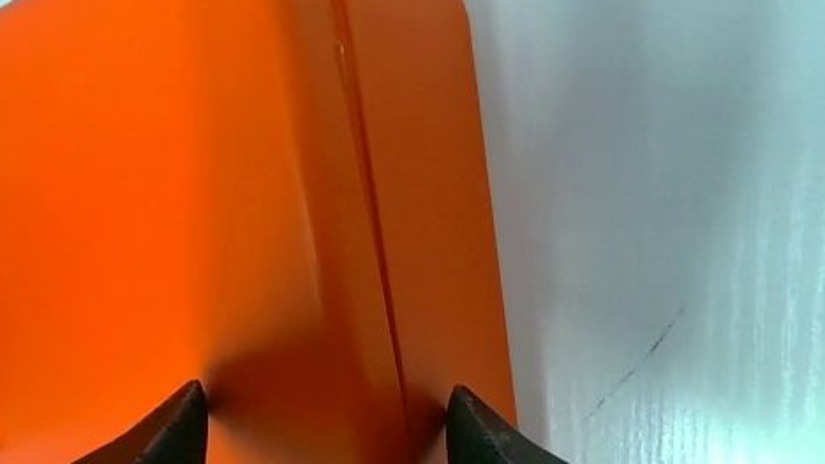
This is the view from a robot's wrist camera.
Input: What lateral offset do the fingertips have to make up to be aligned with the orange compartment box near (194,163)? Tell me briefly.
Output: Probably 2.5 centimeters left.
Input: How far ahead along the tool axis is the orange compartment box from the TCP? Tell me briefly.
Output: Around 2.5 centimeters to go.
